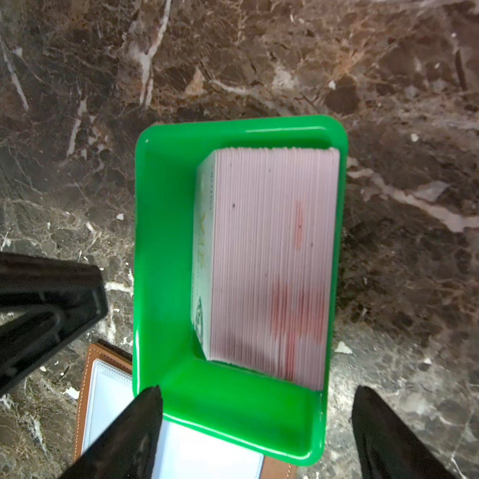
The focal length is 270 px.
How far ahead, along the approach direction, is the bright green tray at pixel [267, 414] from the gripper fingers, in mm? I'd say 20 millimeters.
